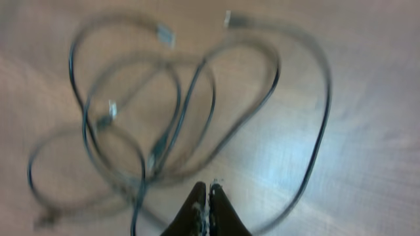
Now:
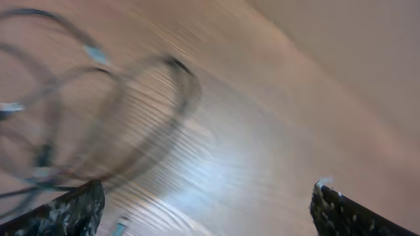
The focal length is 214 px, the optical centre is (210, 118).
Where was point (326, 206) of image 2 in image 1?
on the gripper
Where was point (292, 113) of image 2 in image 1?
out of view
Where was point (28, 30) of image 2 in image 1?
[112, 39]
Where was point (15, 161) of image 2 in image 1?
[125, 160]
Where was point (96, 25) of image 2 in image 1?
[165, 15]
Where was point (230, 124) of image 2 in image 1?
[335, 87]
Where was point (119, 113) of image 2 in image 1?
[204, 98]
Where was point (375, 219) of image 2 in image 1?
on the gripper
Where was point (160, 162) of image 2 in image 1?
[258, 145]
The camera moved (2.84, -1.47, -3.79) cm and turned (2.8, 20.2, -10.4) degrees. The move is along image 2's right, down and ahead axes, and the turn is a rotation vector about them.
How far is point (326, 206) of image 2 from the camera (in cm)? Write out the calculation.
Match in image 1: it moves with the camera, so can't triangulate
Depth by eye ≈ 8.4 cm
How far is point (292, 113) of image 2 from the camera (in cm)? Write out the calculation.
Match in image 1: out of view, so can't triangulate
Depth by eye ≈ 39.0 cm
